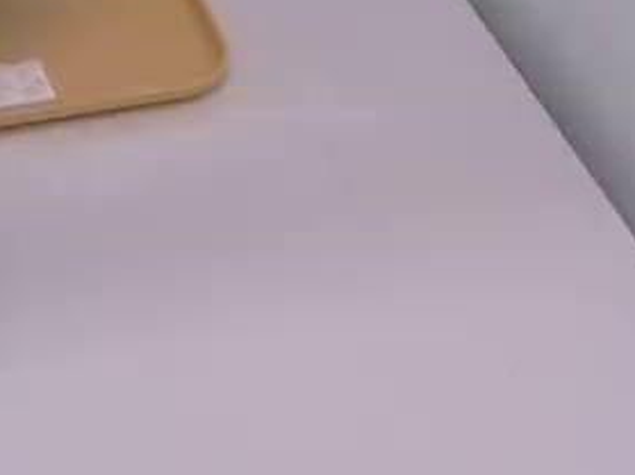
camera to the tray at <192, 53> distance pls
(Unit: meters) 0.506 m.
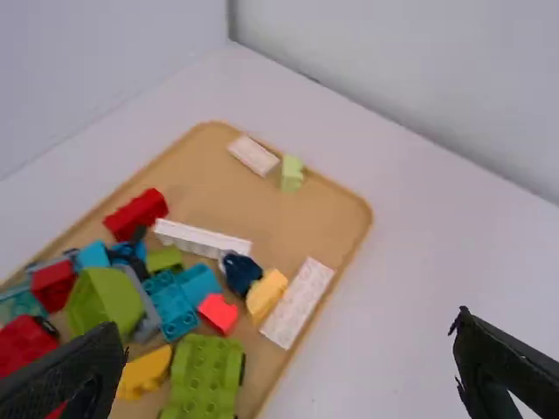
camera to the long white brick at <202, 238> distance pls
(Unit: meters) 0.333 m.
